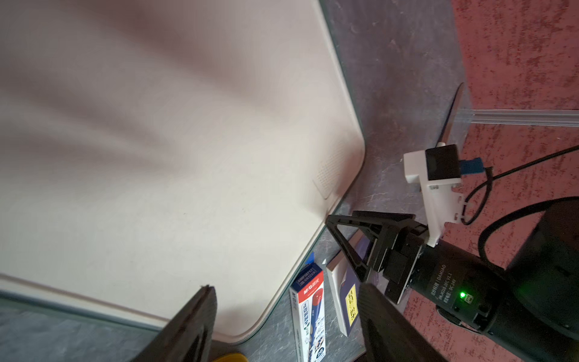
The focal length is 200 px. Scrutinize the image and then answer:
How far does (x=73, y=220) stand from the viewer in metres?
0.115

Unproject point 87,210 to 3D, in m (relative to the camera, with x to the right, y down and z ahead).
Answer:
(-0.117, 0.017, 0.118)

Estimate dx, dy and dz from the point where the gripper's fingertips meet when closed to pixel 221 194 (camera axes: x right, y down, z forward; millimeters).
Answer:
(-56, -39, 74)

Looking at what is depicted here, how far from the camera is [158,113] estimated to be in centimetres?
12.9

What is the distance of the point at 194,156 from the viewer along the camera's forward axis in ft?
0.488

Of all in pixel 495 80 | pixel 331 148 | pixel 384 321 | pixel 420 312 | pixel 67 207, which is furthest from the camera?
pixel 420 312

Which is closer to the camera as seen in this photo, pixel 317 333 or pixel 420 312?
pixel 317 333

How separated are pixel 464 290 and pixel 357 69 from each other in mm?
235

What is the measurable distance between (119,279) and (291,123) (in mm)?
172

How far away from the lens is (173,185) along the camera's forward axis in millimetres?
144

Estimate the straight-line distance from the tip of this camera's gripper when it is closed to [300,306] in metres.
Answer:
0.193

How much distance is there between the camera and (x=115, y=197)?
0.125m

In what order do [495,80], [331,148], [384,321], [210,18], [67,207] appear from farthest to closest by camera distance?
[495,80], [331,148], [210,18], [67,207], [384,321]

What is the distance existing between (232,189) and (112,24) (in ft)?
0.385

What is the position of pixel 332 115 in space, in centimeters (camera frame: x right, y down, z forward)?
(5.0, -6.6, 22.4)

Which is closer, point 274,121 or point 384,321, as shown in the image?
point 384,321

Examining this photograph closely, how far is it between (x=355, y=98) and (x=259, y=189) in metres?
0.161

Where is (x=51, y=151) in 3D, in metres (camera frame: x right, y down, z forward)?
(-0.122, -0.014, 0.104)

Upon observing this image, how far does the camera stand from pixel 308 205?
0.239 meters

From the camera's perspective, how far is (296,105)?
193mm

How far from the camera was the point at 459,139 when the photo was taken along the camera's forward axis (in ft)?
2.127

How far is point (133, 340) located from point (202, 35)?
211 millimetres

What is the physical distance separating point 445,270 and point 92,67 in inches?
11.72

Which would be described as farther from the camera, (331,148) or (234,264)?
(331,148)

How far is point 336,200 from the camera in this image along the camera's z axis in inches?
10.89

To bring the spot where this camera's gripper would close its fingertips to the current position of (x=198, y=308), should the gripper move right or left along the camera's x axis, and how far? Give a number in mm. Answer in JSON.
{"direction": "left", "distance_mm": 34}

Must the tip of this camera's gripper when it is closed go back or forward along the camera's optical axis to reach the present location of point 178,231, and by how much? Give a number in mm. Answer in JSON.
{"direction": "forward", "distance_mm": 59}
